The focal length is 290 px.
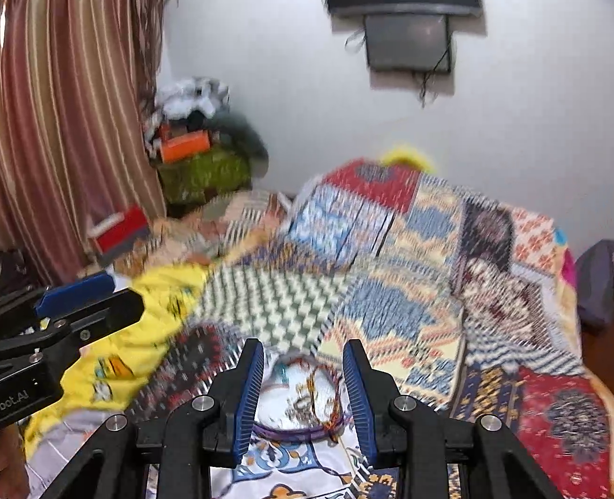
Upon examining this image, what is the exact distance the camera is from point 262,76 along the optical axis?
4.932 feet

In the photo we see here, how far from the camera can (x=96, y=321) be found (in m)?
0.103

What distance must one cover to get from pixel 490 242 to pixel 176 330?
0.716 m

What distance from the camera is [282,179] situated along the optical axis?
184.7 centimetres

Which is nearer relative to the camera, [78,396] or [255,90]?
[78,396]

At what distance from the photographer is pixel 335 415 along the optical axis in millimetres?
243

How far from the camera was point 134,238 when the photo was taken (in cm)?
112.2

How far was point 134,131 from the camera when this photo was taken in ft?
5.077

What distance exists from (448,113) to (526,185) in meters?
0.519

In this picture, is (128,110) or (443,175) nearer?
(443,175)

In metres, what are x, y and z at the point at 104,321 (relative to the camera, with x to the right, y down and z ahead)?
(-0.093, 0.031, 0.107)

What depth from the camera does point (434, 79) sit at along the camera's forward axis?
1105 millimetres

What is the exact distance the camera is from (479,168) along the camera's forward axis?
1.218 meters

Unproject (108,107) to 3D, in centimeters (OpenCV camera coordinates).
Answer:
(-124.4, -94.8, 137.3)

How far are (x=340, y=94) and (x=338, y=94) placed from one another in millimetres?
14

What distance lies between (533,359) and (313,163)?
154.5 cm

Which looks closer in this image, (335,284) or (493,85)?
(335,284)

